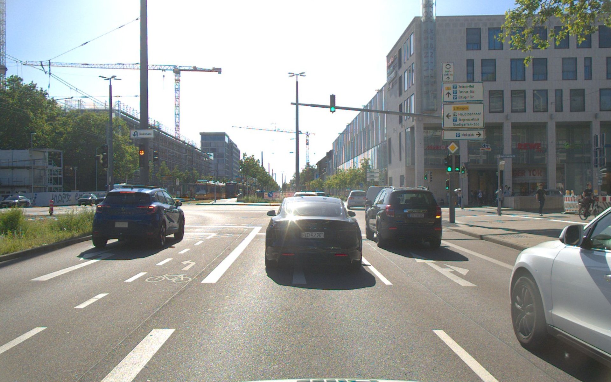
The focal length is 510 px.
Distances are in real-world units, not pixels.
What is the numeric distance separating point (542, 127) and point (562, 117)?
3.48 m

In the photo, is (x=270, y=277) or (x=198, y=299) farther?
(x=270, y=277)

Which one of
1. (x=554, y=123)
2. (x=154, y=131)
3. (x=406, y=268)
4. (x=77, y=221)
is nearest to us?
(x=406, y=268)

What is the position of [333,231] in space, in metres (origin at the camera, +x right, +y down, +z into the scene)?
(0.42, 0.77, 9.55)

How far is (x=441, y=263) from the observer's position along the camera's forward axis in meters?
11.7

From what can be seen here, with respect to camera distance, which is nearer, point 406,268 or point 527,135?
point 406,268

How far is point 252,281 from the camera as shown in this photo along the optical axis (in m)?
8.91

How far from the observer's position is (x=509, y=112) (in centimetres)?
6013

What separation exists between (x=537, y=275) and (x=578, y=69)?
63384 mm

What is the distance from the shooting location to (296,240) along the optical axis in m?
9.46

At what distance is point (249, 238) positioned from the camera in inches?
659

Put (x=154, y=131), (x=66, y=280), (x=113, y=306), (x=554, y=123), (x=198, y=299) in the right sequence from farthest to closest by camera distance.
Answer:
(x=554, y=123) > (x=154, y=131) > (x=66, y=280) > (x=198, y=299) > (x=113, y=306)

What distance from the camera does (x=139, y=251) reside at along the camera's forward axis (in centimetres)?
1292

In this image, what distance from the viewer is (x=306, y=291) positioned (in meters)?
8.13

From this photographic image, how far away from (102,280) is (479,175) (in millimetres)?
67164

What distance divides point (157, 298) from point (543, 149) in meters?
60.6

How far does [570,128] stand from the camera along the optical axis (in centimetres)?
6314

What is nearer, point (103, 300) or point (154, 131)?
point (103, 300)

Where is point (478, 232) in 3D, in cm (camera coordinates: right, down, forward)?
(616, 155, 1887)

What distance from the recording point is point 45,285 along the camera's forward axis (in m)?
8.22

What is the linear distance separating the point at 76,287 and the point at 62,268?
7.24 ft

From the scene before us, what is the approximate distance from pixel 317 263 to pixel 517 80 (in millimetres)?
57397

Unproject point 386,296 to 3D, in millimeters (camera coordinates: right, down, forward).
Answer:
(1146, 1562, 7721)
